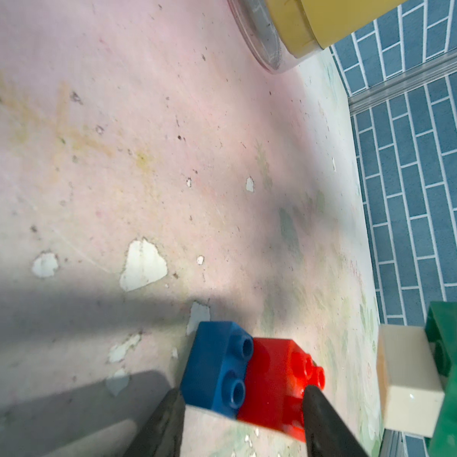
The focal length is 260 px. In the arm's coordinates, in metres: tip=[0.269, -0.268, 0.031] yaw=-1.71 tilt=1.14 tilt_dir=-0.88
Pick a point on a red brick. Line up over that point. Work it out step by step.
Red brick: pixel (274, 383)
Where the gripper would land: (241, 390)
Error right in the picture ≈ 0.008 m
Error up in the picture ≈ 0.001 m
Picture right, in the arm's axes = (cos(yaw), sin(yaw)) = (cos(-1.71), sin(-1.71)) = (-0.139, -0.990)
Picture up, in the arm's axes = (-sin(yaw), cos(yaw)) = (0.990, -0.139)
Move = error right × picture right + error up × picture up = 0.008 × (-0.139, -0.990) + 0.001 × (0.990, -0.139) = (0.000, -0.008) m
Goal = tip + move = (0.269, -0.268) + (0.000, -0.008) = (0.269, -0.276) m
Length of the move = √(0.000² + (-0.008)²) = 0.008 m
Lined up before moving (within 0.02 m)? 0.008 < 0.02, so yes
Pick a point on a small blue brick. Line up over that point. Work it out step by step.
Small blue brick: pixel (217, 368)
Where the gripper would land: (241, 390)
Error right in the picture ≈ -0.007 m
Error up in the picture ≈ 0.007 m
Picture right, in the arm's axes = (cos(yaw), sin(yaw)) = (cos(-1.71), sin(-1.71)) = (-0.139, -0.990)
Picture up, in the arm's axes = (-sin(yaw), cos(yaw)) = (0.990, -0.139)
Move = error right × picture right + error up × picture up = -0.007 × (-0.139, -0.990) + 0.007 × (0.990, -0.139) = (0.008, 0.006) m
Goal = tip + move = (0.269, -0.268) + (0.008, 0.006) = (0.277, -0.262) m
Length of the move = √(0.008² + 0.006²) = 0.010 m
Lined up before moving (within 0.02 m)? 0.010 < 0.02, so yes
